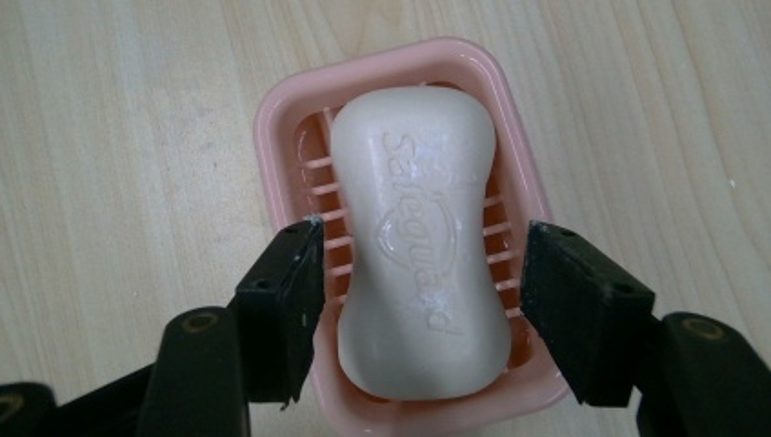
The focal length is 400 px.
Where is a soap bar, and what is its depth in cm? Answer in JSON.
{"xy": [424, 332], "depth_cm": 10.6}
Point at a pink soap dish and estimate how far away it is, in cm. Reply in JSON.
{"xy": [442, 60], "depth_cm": 13.0}
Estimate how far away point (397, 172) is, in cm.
10.9
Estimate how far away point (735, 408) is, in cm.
5.0
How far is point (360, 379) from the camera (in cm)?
11.3
